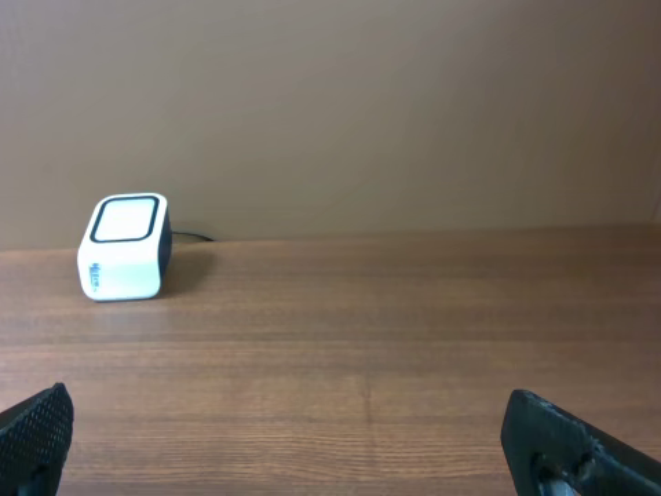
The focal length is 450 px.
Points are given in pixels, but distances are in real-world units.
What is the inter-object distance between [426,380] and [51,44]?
0.560 metres

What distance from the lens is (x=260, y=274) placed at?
540 millimetres

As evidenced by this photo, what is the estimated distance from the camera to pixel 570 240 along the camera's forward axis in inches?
24.34

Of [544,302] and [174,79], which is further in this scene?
[174,79]

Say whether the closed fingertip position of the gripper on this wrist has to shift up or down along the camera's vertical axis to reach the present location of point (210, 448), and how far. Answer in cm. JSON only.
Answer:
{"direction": "down", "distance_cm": 10.7}

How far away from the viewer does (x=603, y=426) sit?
13.21 inches

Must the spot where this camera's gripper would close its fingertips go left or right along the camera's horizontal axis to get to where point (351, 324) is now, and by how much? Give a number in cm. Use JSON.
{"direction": "right", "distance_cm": 2.9}

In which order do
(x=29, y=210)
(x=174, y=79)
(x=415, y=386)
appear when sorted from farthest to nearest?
(x=29, y=210) > (x=174, y=79) > (x=415, y=386)

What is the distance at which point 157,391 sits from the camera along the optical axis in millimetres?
357

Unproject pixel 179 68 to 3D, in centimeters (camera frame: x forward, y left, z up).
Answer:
(53.0, 18.5, 22.1)

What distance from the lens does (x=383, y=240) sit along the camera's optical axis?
623 millimetres

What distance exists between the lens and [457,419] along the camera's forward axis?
13.33 inches

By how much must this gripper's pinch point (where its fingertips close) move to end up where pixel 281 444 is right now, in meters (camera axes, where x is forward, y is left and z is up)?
(0.219, 0.026, -0.104)

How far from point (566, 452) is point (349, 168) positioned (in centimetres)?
54.3

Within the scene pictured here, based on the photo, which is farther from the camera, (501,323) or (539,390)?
(501,323)

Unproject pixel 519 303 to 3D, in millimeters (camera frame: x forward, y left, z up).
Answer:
(479, -193, -57)

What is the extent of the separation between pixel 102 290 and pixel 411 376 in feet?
1.113

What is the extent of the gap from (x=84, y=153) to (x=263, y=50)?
0.273m

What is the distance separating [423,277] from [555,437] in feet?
1.492

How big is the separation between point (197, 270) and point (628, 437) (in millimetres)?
444

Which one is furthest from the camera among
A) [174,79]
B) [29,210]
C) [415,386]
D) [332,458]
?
[29,210]

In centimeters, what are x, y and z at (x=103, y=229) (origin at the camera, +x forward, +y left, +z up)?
(49.0, 26.1, 2.1)

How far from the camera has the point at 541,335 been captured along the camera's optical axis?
0.431m

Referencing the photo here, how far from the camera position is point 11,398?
13.61 inches

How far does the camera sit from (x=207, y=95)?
547 mm

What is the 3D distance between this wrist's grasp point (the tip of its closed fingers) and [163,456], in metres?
0.258

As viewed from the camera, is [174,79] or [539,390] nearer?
[539,390]
